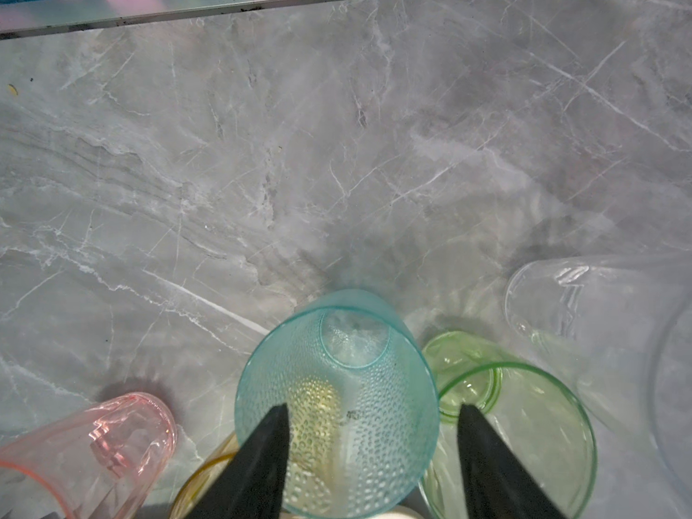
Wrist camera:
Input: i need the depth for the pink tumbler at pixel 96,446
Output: ~7.9 inches.
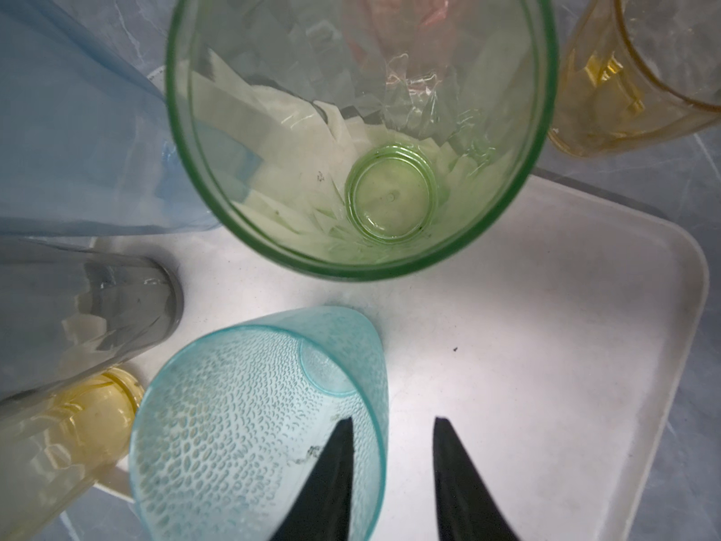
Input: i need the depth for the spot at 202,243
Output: ~8.7 inches.
